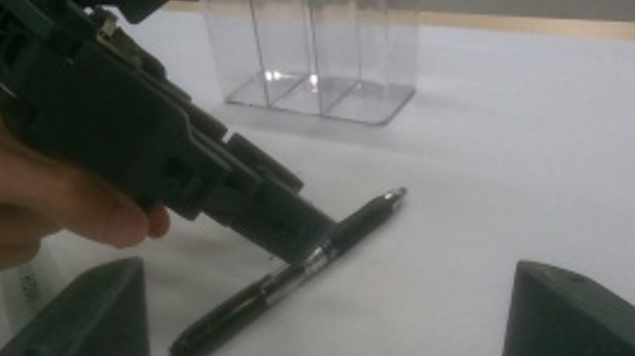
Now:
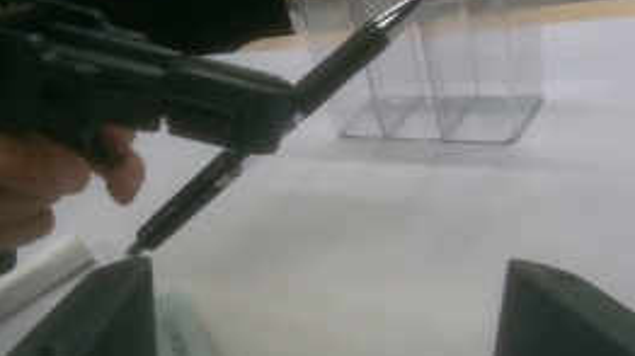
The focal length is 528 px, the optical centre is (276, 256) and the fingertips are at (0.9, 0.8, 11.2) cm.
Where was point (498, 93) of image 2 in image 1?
[375, 80]
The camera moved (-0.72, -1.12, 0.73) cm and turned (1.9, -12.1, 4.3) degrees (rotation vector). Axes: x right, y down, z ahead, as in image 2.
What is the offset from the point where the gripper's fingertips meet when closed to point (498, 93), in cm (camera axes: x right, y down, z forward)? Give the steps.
In image 1: (375, 80)
Lens distortion: small, but the point shifts too little to triangulate reliably
Estimated depth ~ 28.7 cm
Right of the camera = (x - centre x) * depth / focal length = (498 - 276) * 28.7 / 528 = 12.1 cm
Down from the camera = (y - centre y) * depth / focal length = (93 - 256) * 28.7 / 528 = -8.9 cm
Offset = (right, down, depth) - fingertips = (12.1, -8.9, 28.7) - (0.9, 0.8, 11.2) = (11.2, -9.7, 17.5) cm
Between the fingers? no
